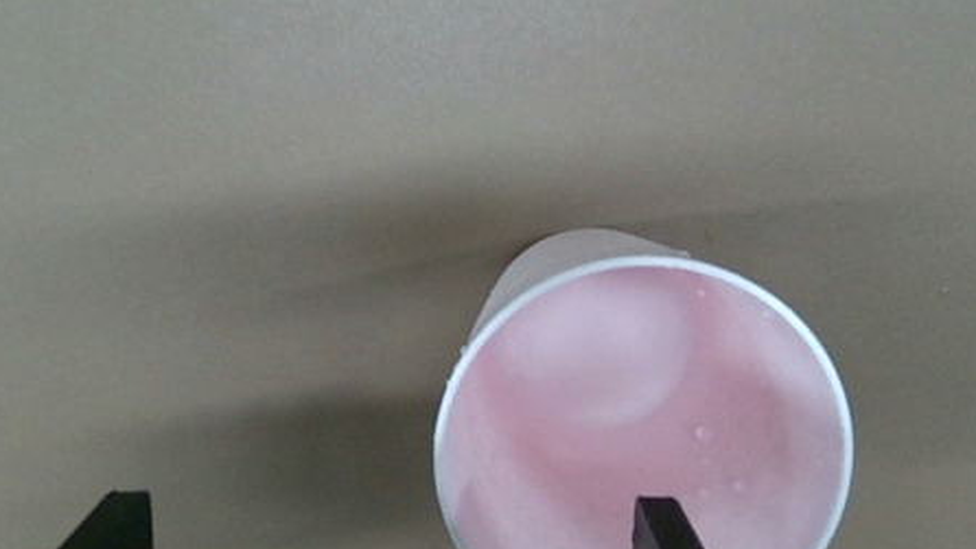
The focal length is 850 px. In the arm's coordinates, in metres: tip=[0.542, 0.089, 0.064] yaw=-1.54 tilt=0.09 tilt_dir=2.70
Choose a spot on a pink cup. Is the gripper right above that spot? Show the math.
Pink cup: pixel (629, 368)
Spot straight below the gripper: (423, 373)
Offset right in the image: about 0.056 m
Offset up in the image: about 0.004 m
Image right, in the arm's axes = (cos(yaw), sin(yaw)) = (cos(-1.54), sin(-1.54)) = (0.031, -1.000)
Image up, in the arm's axes = (-sin(yaw), cos(yaw)) = (1.000, 0.031)
Move = offset right * image right + offset up * image up = 0.056 * (0.031, -1.000) + 0.004 * (1.000, 0.031) = (0.006, -0.056) m
Goal = tip + move = (0.542, 0.089) + (0.006, -0.056) = (0.548, 0.033) m
Distance to move = sqrt(0.006^2 + (-0.056)^2) = 0.056 m
Lined up (within 0.02 m)? 0.056 >= 0.02, so no
